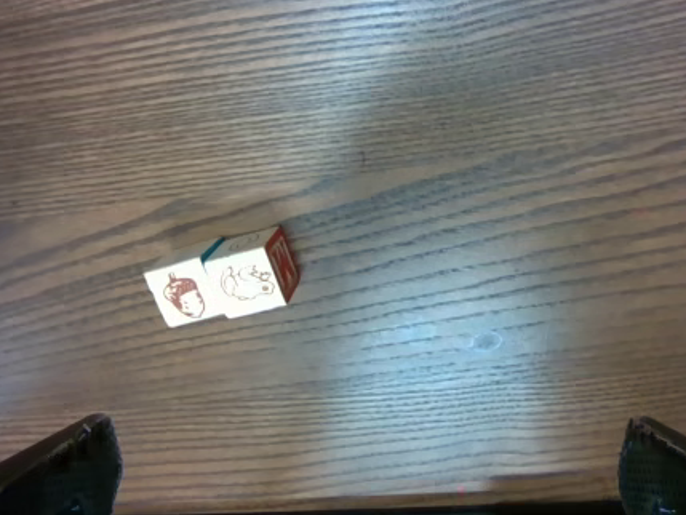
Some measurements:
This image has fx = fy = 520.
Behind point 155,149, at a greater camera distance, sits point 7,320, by 5 cm.
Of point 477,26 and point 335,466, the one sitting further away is point 335,466.
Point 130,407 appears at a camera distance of 31 cm.
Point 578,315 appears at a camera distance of 25 cm.
